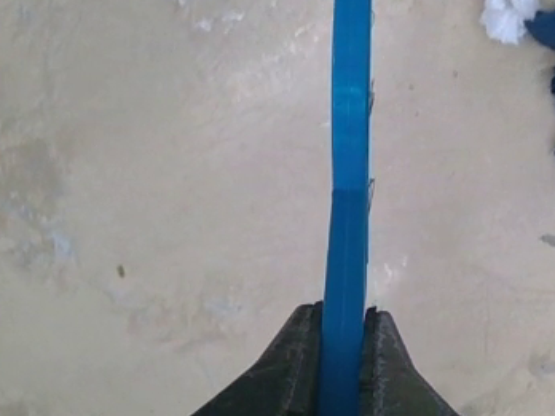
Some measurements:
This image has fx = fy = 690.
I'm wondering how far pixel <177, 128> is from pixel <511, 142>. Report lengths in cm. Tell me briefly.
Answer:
About 18.7 centimetres, straight-line.
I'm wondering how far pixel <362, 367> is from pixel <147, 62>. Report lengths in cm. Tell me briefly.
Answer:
About 32.1 centimetres, straight-line.
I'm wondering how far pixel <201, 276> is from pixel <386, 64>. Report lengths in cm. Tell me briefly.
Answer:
About 17.4 centimetres, straight-line.
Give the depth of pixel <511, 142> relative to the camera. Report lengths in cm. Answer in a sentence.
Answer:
It's roughly 34.6 centimetres from the lens.
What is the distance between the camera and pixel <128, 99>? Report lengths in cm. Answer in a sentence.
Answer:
It's roughly 40.9 centimetres from the lens.
